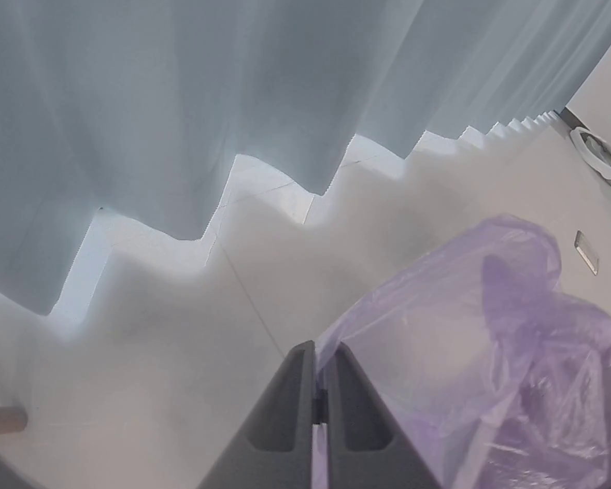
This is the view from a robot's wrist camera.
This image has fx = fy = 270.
Question: Find the depth of the spot at (464, 171). Give it in mm.
Answer: about 586 mm

Question: What distance is there between the spot at (558, 207) and the spot at (464, 171) (mm)?
Answer: about 387 mm

Question: In the actual world, the spot at (559, 200) is how far from the spot at (250, 22) (mm)?
Answer: about 984 mm

Question: the depth at the spot at (559, 200) (mm)?
Answer: about 641 mm

Question: the camera and the spot at (247, 289) less than 570 mm apart?
Answer: yep

